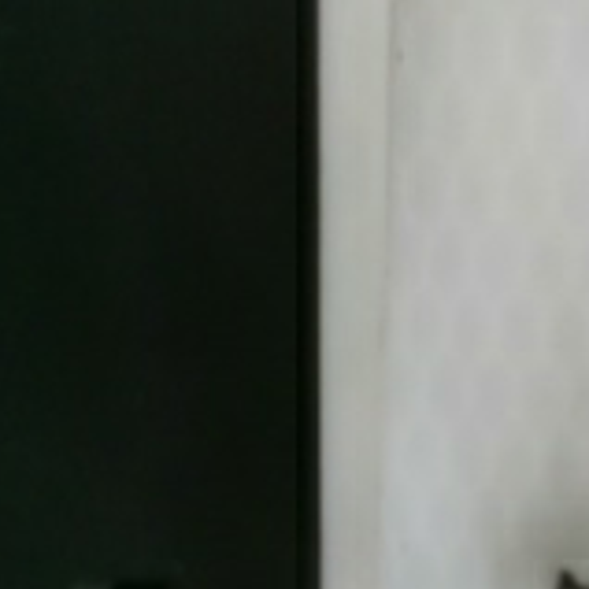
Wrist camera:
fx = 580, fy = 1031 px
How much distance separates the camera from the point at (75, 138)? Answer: It's roughly 96 mm from the lens.
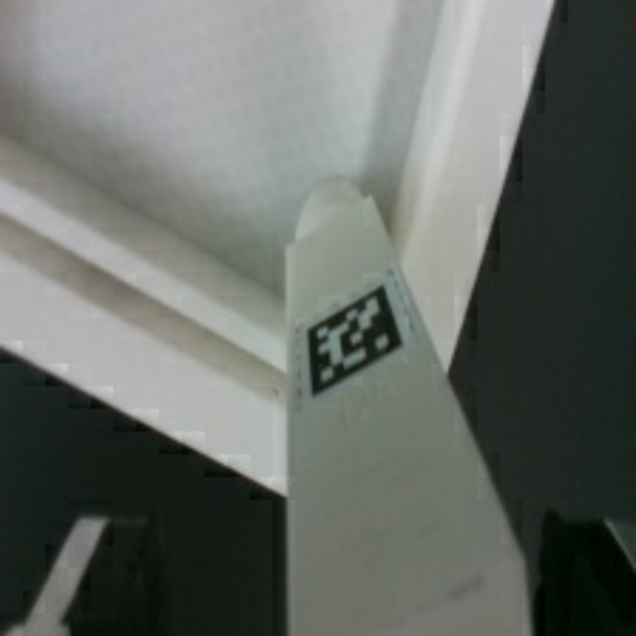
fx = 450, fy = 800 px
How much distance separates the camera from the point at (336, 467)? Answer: It's roughly 78 mm from the lens.
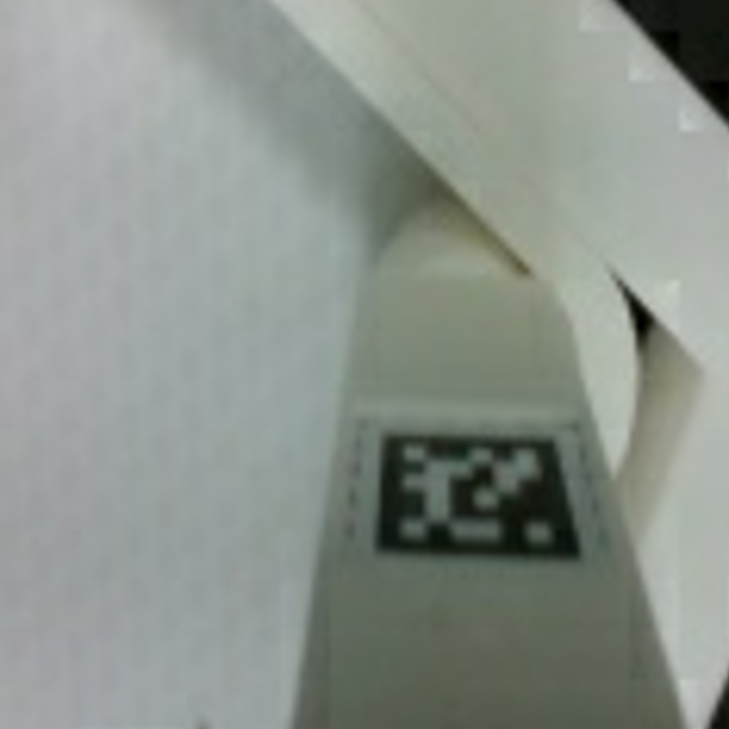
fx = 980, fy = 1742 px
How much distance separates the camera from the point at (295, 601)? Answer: It's roughly 195 mm from the lens.
